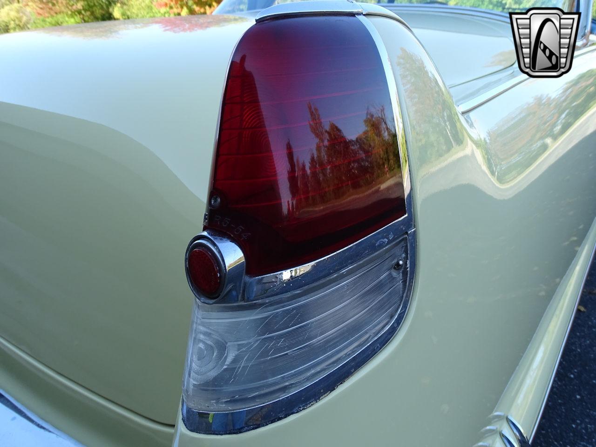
The distance between the lens and the chrome trim strip at column 396, row 109 is 555 millimeters.
In the real scene, the clear lower lens at column 290, row 334 and the chrome bezel at column 226, row 266 are separated by 67 millimeters, point to point.
From where the picture was taken, the red tail light lens at column 305, row 143 is about 519 millimeters away.
The vector from the chrome trim strip at column 396, row 109 to the red tail light lens at column 305, row 143 has a length of 78 millimeters.
The range from the camera to the clear lower lens at column 290, row 334 is 537 millimeters.
The depth of the chrome bezel at column 226, row 266 is 510 millimeters.
The depth of the point at column 267, row 359 is 537 millimeters.
